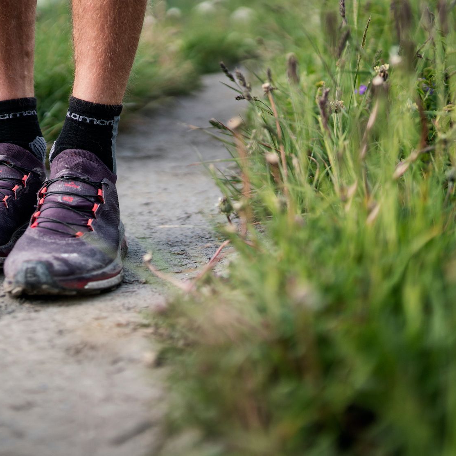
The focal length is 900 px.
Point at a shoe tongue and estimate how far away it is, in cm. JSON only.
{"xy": [73, 187], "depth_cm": 85.8}
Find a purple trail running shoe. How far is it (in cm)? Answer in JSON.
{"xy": [71, 233], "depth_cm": 82.2}
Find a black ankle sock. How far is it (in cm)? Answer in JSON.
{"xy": [90, 130], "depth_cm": 86.9}
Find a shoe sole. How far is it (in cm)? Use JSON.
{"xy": [67, 285], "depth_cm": 77.7}
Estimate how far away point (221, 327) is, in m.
0.578
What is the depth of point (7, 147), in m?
0.933
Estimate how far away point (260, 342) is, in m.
0.552
